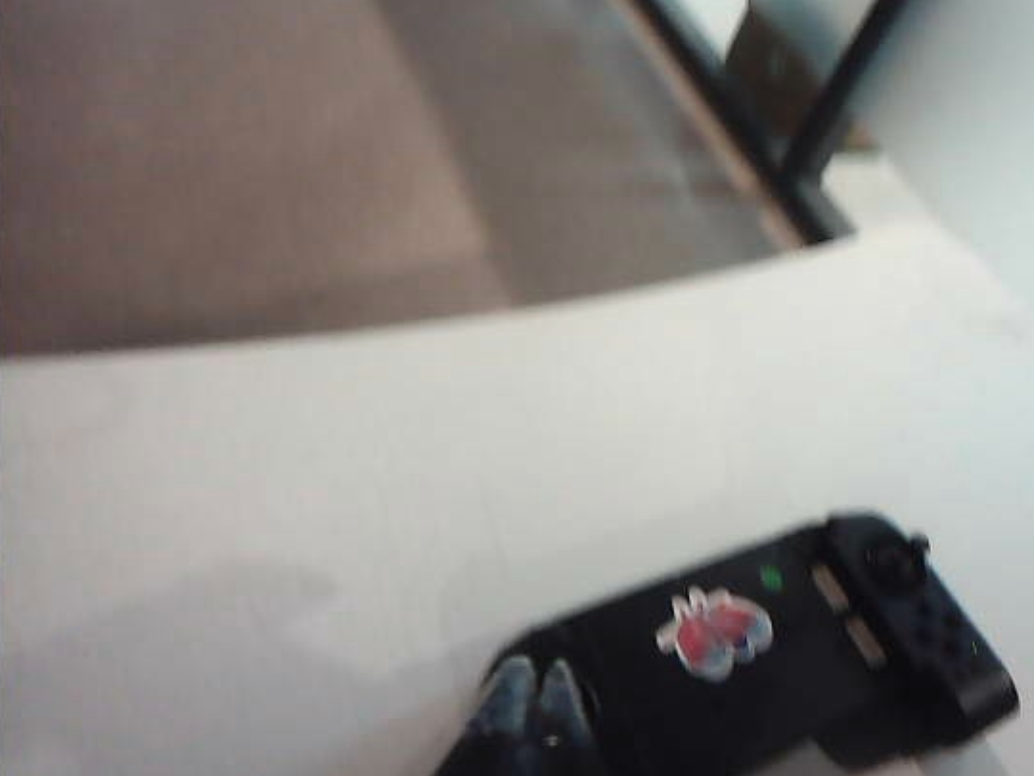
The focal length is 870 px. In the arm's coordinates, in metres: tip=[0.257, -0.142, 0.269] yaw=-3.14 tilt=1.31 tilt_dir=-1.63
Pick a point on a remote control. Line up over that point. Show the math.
Remote control: pixel (776, 648)
Where the gripper would land: below the image
Offset right in the image: about 0.133 m
Offset up in the image: about 0.133 m
Image right, in the arm's axes = (cos(yaw), sin(yaw)) = (cos(-3.14), sin(-3.14)) = (-1.000, -0.002)
Image up, in the arm's axes = (-sin(yaw), cos(yaw)) = (0.002, -1.000)
Move = offset right * image right + offset up * image up = 0.133 * (-1.000, -0.002) + 0.133 * (0.002, -1.000) = (-0.133, -0.133) m
New position = tip + move = (0.257, -0.142) + (-0.133, -0.133) = (0.124, -0.275) m
Length of the move = sqrt((-0.133)^2 + (-0.133)^2) = 0.188 m
Already lined up (within 0.02 m)? 0.188 >= 0.02, so no
